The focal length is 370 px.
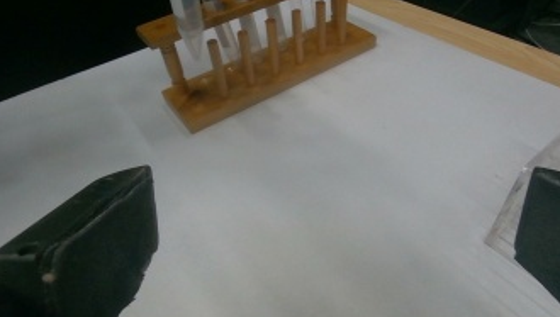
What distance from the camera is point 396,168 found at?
0.972 feet

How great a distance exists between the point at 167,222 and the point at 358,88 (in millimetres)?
226

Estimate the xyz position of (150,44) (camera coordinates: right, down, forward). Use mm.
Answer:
(-111, -98, 322)

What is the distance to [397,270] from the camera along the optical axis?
0.771 feet

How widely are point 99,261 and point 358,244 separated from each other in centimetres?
20.8

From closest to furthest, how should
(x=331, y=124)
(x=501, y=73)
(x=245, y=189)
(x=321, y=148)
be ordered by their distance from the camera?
(x=245, y=189)
(x=321, y=148)
(x=331, y=124)
(x=501, y=73)

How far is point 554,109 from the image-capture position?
0.33 metres

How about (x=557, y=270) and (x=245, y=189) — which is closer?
(x=557, y=270)

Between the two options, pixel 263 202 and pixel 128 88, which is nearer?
pixel 263 202

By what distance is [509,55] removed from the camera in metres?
0.43

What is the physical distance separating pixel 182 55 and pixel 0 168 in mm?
227

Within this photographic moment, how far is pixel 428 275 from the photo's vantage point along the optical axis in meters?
0.23

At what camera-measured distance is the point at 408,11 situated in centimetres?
53.6

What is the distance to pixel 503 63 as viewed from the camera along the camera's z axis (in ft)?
1.37

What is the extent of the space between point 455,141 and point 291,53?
0.20m

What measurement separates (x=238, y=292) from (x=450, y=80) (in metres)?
0.29

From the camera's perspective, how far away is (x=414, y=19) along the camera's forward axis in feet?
1.69

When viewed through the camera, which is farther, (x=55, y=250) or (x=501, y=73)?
(x=501, y=73)

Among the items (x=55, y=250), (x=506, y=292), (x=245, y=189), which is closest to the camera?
(x=55, y=250)

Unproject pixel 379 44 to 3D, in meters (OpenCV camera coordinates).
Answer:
(0.119, -0.136, 0.436)

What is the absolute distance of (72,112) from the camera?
0.40 m

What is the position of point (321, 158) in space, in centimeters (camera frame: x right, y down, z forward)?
(3.6, 0.0, 31.4)

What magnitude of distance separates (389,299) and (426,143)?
0.15 meters
